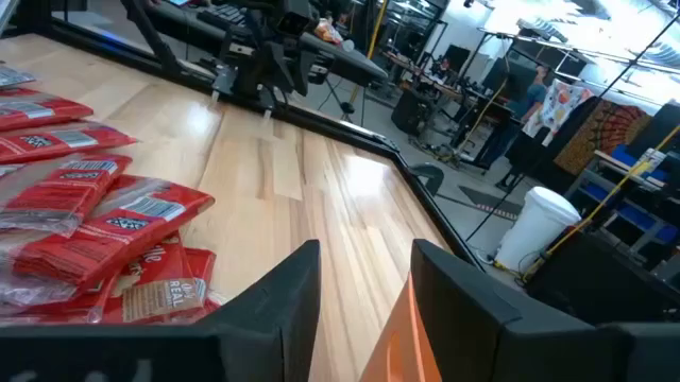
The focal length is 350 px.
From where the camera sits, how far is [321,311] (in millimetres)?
322

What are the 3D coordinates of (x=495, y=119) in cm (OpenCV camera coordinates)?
(194.4, -91.7, 417.5)

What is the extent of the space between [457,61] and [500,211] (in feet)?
8.009

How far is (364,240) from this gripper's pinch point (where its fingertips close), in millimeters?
358

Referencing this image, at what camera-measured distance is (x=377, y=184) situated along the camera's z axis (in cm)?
65.4

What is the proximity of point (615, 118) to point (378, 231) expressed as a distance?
15.458ft

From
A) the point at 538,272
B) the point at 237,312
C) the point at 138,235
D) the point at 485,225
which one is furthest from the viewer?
the point at 485,225

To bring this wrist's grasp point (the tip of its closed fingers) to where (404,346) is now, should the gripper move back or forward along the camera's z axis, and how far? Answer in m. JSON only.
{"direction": "forward", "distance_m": 0.059}

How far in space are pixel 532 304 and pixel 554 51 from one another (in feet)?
18.559

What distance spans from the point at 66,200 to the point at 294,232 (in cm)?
22.7

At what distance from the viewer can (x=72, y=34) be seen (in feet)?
1.999

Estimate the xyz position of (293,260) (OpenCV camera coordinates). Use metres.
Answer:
(-0.011, 0.017, 0.088)

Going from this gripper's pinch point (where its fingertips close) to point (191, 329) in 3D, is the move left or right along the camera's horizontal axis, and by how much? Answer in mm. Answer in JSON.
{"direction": "left", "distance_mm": 25}

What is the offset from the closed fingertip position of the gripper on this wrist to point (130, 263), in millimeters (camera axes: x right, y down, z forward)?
(-148, 28, 119)

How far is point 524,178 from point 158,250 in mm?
5099

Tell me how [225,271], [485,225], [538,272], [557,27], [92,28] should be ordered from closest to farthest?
[225,271] → [92,28] → [538,272] → [485,225] → [557,27]

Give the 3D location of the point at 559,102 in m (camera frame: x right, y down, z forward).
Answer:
(2.856, -1.180, 4.363)

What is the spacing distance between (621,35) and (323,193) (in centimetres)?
525.2

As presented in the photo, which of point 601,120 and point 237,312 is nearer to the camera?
point 237,312

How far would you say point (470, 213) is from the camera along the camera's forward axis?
10.550 feet

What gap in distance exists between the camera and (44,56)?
511 mm

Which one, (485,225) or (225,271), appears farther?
(485,225)

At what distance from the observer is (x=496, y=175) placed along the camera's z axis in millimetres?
4742

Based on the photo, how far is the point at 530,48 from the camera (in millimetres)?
4649

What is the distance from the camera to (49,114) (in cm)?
33.8

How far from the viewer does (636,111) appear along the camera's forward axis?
12.311ft

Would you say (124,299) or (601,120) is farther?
(601,120)
